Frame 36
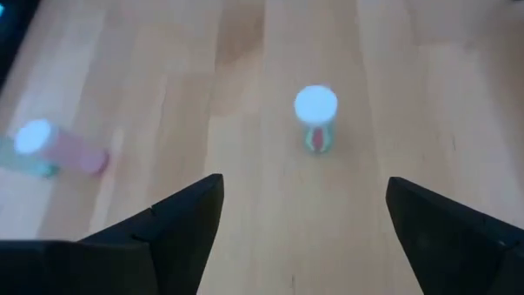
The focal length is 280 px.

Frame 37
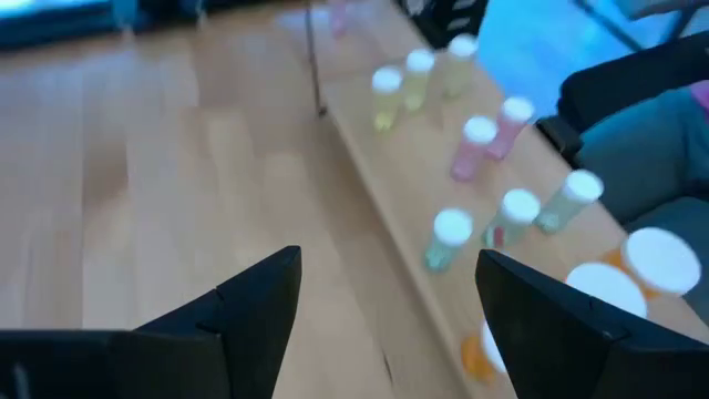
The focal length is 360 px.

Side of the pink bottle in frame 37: right.
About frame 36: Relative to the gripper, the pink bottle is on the left.
